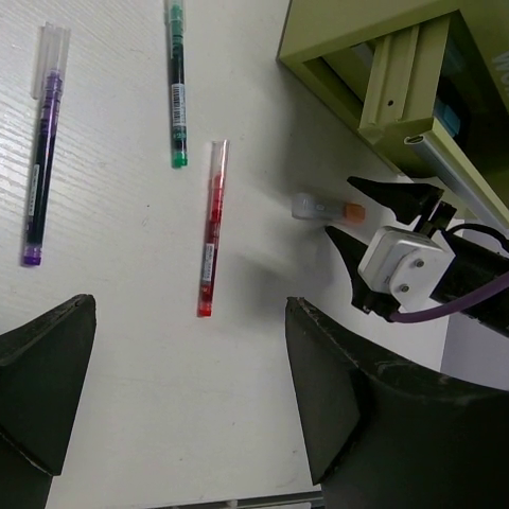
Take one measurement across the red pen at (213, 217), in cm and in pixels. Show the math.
True size ≈ 14.2 cm
Edge pixels: (205, 317), (220, 141)
Apparent size = √((220 − 205)² + (317 − 141)²) = 177 px
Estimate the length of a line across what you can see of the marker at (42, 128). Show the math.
True size ≈ 14.1 cm
Edge pixels: (25, 264), (56, 27)
Apparent size = √((56 − 25)² + (264 − 27)²) = 239 px
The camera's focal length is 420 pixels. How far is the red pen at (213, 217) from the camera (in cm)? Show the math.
Depth = focal length × true size / apparent size = 420 × 14.2 / 177 = 33.7 cm
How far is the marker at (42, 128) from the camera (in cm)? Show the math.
Depth = focal length × true size / apparent size = 420 × 14.1 / 239 = 24.8 cm
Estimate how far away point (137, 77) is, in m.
0.284
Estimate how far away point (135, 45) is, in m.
0.282
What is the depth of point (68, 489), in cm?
26.9
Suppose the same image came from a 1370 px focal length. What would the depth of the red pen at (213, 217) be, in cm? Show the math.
Depth = focal length × true size / apparent size = 1370 × 14.2 / 177 = 109.9 cm
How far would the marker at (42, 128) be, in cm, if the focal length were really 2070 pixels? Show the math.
Depth = focal length × true size / apparent size = 2070 × 14.1 / 239 = 122.1 cm
